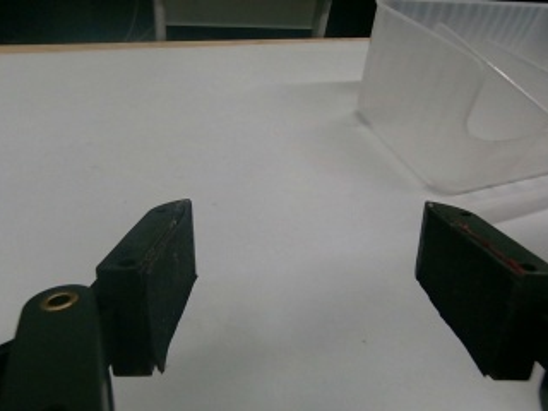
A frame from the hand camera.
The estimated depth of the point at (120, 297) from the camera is 0.07 m.
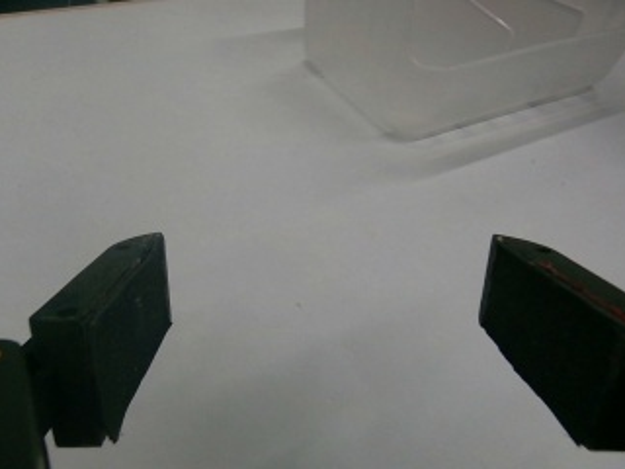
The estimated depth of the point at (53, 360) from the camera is 0.06 m.
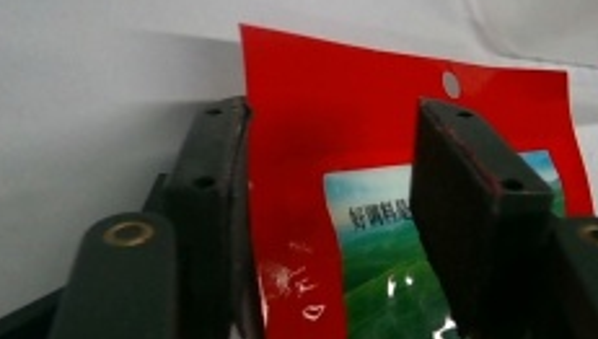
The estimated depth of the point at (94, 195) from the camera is 0.12 m.
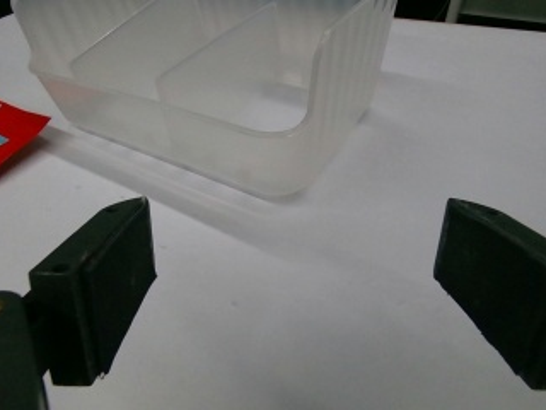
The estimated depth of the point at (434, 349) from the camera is 0.16 m.
